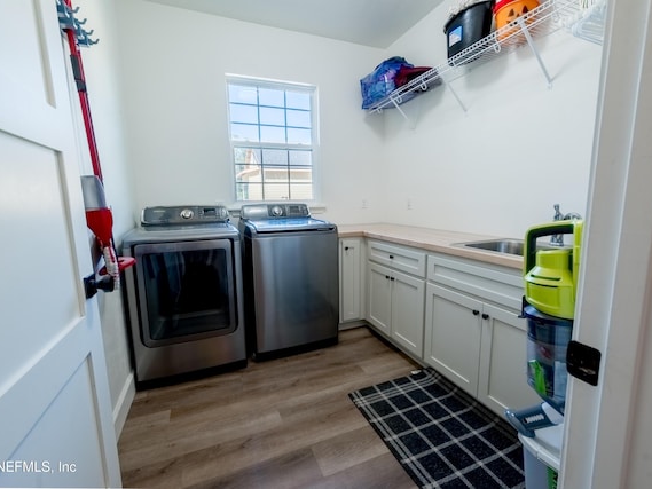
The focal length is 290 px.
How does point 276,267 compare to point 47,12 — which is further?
point 276,267

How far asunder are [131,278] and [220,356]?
751 mm

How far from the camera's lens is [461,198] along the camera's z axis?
7.33 ft

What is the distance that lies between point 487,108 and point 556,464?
78.8 inches

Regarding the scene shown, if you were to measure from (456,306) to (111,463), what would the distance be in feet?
5.39

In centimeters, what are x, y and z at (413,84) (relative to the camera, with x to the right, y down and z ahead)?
(68, -126, 230)

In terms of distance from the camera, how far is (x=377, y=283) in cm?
237

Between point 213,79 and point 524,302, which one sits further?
point 213,79

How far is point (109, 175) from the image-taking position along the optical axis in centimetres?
160

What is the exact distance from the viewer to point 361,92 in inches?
111

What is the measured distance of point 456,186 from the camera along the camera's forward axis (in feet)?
7.43

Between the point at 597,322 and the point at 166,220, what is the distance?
2340 mm

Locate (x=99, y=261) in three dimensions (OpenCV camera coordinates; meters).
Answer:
(-1.06, 0.08, 1.31)

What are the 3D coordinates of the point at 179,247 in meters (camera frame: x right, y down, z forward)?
(-0.89, 0.02, 1.73)

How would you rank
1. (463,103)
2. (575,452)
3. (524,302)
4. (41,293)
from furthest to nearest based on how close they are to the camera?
(463,103)
(524,302)
(41,293)
(575,452)

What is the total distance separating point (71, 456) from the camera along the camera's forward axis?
67cm

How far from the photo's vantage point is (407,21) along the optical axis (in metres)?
2.42

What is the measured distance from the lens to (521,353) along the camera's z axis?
4.34 ft

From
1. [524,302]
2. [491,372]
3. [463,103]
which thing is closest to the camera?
[524,302]

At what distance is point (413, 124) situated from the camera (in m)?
2.62

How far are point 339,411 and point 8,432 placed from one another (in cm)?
143

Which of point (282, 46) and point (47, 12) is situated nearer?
point (47, 12)

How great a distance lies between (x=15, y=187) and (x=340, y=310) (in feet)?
7.22
